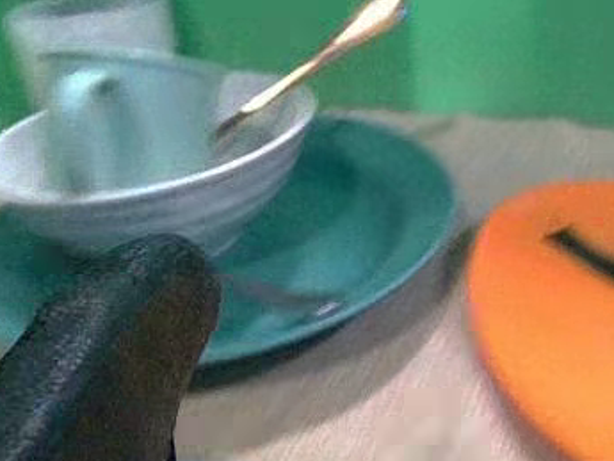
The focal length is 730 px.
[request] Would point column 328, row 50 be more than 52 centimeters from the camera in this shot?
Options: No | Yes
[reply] No
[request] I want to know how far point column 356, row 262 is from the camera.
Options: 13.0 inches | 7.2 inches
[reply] 13.0 inches
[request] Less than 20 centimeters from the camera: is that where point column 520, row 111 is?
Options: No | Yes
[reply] No
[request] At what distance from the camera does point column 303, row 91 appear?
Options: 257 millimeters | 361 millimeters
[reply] 361 millimeters
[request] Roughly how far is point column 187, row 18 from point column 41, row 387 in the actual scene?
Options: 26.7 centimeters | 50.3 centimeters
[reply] 50.3 centimeters
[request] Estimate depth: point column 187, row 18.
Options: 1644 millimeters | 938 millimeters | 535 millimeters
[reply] 535 millimeters
